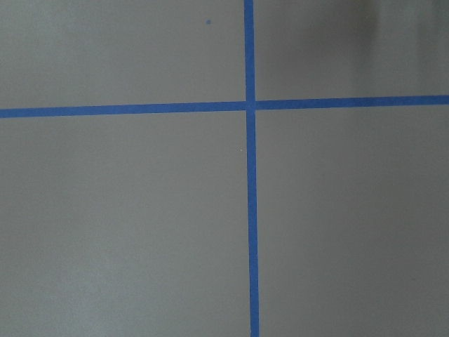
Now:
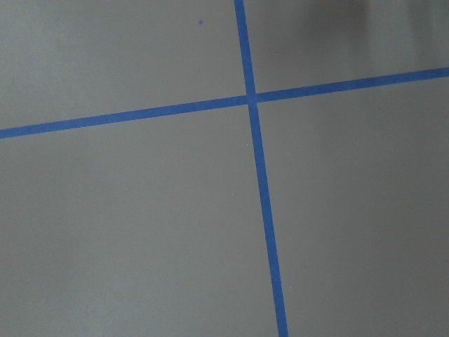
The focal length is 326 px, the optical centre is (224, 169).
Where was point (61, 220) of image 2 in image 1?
[58, 202]
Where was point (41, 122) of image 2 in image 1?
[44, 106]
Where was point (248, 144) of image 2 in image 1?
[242, 149]
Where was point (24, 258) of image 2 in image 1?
[22, 233]
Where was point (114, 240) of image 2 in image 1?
[107, 226]
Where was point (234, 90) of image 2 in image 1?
[234, 95]
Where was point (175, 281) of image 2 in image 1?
[160, 269]
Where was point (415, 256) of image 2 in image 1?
[386, 272]
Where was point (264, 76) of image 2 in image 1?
[265, 84]
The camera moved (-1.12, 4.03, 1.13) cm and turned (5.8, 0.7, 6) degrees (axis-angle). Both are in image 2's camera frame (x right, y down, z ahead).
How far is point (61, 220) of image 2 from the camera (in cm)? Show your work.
In image 1: (58, 202)
Lens distortion: small
Corrected for the turn = (58, 202) rotated by (-5.8, -0.7, -6) degrees = (56, 254)
Disparity in y = 254 - 220 = 34 px
Pixels from centre = 254 - 169 = 85 px
Depth = (focal length × move down - pixels from centre × move ahead) / disparity = (326 × 4.03 - 85 × 1.13) / 34 = (1313.78 - 96.05) / 34 = 1217.73 / 34 = 35.8 cm
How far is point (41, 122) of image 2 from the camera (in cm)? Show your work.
In image 1: (44, 106)
Lens distortion: small
Corrected for the turn = (44, 106) rotated by (-5.8, -0.7, -6) degrees = (37, 158)
Disparity in y = 158 - 122 = 36 px
Pixels from centre = 158 - 169 = -11 px
Depth = (focal length × move down - pixels from centre × move ahead) / disparity = (326 × 4.03 - (-11) × 1.13) / 36 = (1313.78 - (-12.43)) / 36 = 1326.21 / 36 = 36.8 cm
